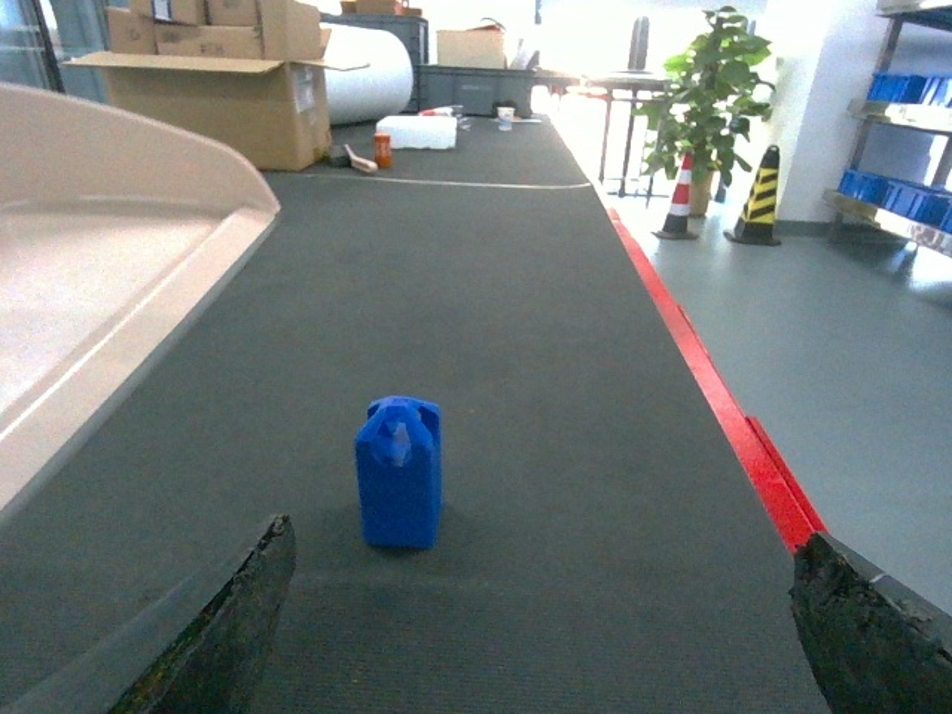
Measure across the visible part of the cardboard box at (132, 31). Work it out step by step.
Actual span ≈ 9.6 cm
Edge pixels: (109, 31), (153, 31)
Apparent span = 153 − 109 = 44 px
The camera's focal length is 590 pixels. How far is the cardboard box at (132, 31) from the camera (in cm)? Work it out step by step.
Distance = focal length × actual span ÷ apparent span = 590 × 9.6 ÷ 44 = 128.7 cm
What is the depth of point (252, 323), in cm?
68.5
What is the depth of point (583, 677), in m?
0.30
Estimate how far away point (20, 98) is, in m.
0.29
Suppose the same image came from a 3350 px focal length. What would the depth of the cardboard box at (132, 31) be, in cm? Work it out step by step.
Distance = focal length × actual span ÷ apparent span = 3350 × 9.6 ÷ 44 = 730.9 cm
